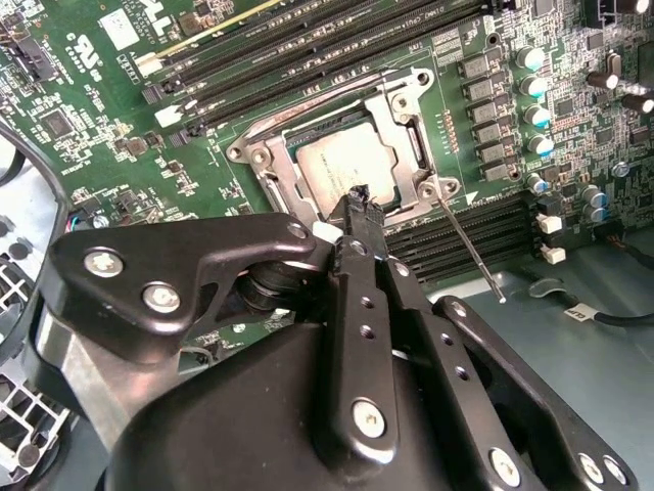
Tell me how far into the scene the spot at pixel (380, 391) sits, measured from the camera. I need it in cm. 7.2
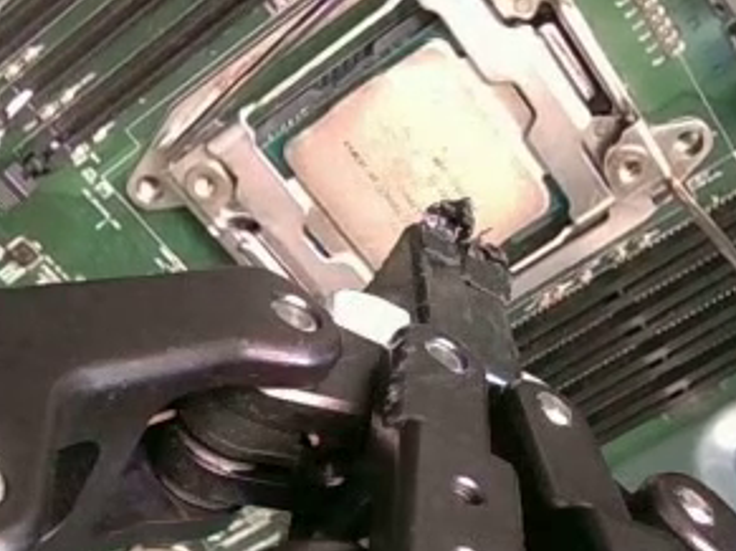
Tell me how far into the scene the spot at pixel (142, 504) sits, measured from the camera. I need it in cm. 11.0
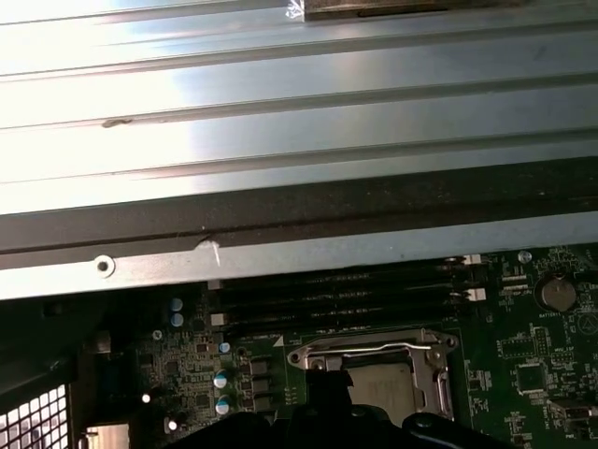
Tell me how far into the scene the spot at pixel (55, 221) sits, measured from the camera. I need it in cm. 7.9
